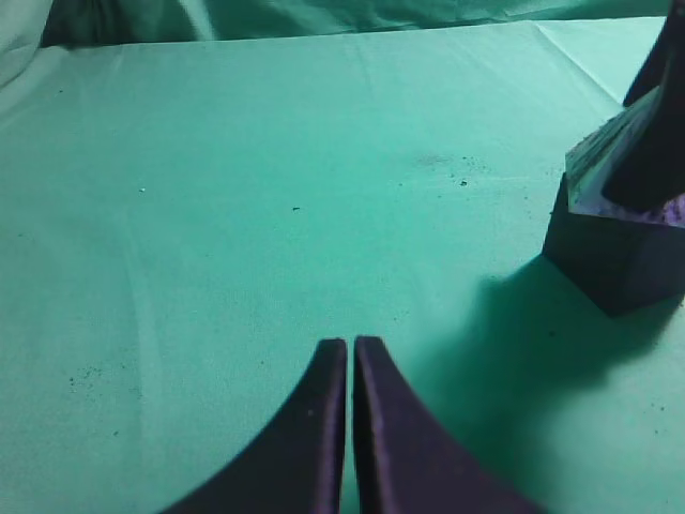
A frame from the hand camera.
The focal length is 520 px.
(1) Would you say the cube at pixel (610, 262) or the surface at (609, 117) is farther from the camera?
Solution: surface at (609, 117)
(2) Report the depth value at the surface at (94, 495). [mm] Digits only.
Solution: 228
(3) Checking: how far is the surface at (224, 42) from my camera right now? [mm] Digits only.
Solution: 629
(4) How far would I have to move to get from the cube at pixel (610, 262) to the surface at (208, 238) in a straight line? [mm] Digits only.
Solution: 245
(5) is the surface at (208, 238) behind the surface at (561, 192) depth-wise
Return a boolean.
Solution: true
